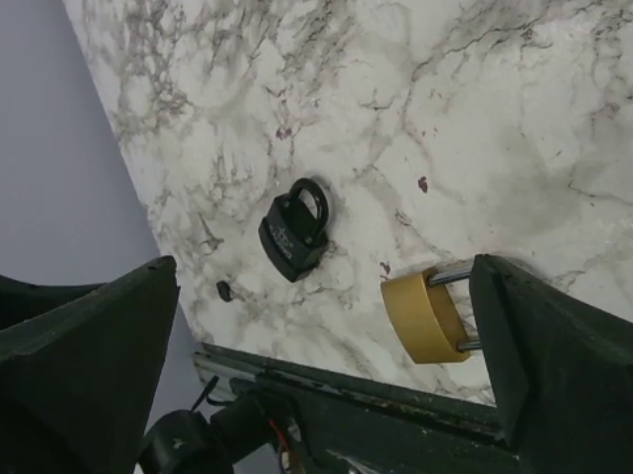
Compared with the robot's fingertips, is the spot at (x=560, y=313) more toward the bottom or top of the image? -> Bottom
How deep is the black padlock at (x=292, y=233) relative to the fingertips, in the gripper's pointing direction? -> 0.146 metres
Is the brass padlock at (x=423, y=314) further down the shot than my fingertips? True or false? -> True
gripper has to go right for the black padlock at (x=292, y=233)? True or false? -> False
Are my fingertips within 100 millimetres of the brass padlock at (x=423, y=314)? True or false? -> False
